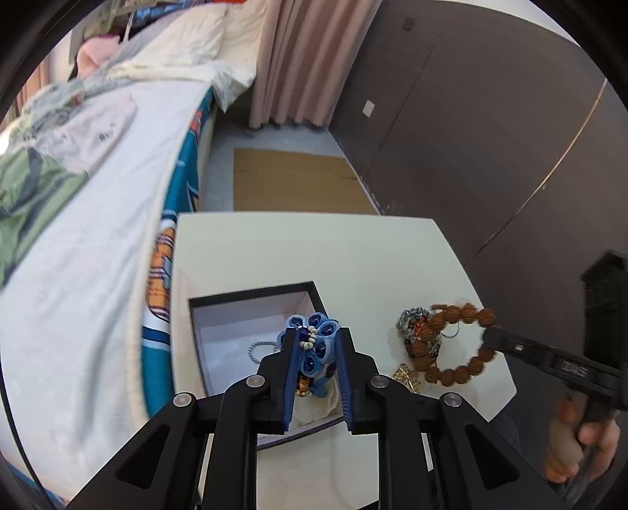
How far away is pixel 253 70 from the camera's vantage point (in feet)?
2.978

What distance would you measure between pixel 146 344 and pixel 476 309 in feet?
1.051

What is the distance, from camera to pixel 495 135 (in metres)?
0.523

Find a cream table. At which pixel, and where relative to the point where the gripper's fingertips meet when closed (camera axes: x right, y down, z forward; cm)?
[298, 251], offset (-2.1, -6.0, 16.5)

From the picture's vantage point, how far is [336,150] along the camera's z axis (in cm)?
145.5

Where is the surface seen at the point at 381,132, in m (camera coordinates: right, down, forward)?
(0.342, -0.735, 1.077)

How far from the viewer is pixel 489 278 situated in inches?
24.81

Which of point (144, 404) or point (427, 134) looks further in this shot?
point (427, 134)

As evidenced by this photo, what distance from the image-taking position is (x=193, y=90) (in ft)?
1.852

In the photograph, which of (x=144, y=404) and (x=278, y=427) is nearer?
(x=278, y=427)

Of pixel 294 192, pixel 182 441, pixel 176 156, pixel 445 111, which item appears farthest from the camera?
pixel 294 192

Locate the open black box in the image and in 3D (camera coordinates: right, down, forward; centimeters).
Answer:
(251, 302), at (-5.3, 2.5, 19.4)

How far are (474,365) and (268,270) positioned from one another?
23.7 cm

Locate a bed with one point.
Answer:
(98,204)

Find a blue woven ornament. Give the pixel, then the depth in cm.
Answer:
[314, 345], 12.6 cm

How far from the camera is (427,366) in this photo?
0.226 m

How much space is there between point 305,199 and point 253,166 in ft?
1.107

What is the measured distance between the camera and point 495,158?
0.551m

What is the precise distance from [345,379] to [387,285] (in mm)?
245

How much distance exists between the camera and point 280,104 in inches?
49.47

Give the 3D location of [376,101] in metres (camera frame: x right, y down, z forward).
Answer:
(0.336, -0.949, 1.063)
